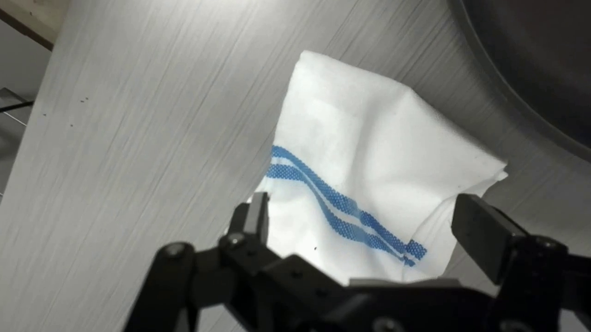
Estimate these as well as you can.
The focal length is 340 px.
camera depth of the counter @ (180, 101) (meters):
0.244
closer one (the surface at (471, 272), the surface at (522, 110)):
surface at (522, 110)
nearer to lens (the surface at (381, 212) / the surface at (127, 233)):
surface at (381, 212)
